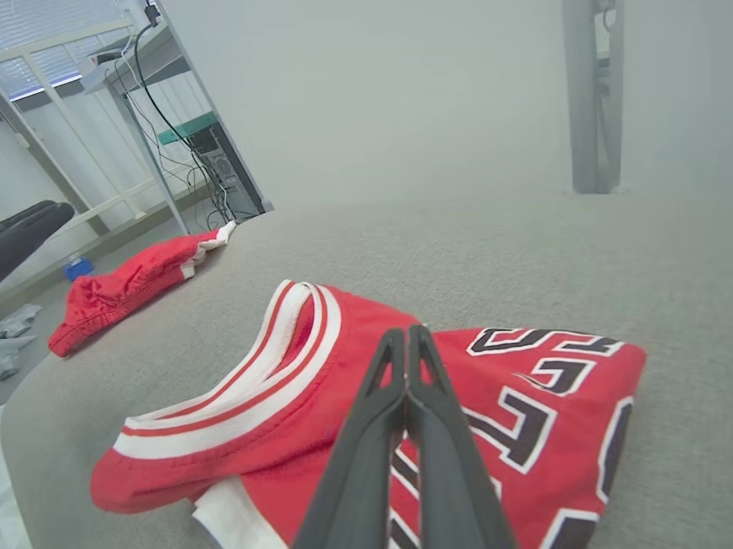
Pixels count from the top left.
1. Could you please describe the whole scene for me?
A red garment with white striped trim and black-and-white lettering lies crumpled on a grey surface, with the dark jaws of a gripper in front of it. Another piece of red and white fabric rests near the left edge of the surface. Behind them are a pale panel, some tangled cables, a white railing and a window with blinds.
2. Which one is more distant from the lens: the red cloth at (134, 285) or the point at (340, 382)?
red cloth
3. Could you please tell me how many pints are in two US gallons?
There are 16 US pints in two US gallons.
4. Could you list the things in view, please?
In view are a gripper, a red garment with lettering, another red and white cloth, a grey surface, a pale panel, cables, a white railing and window blinds.
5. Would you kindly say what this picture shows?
It shows a gripper reaching over a crumpled red garment on a grey surface, in what looks like an indoor workspace.
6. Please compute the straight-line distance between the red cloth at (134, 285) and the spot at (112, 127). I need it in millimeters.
2677
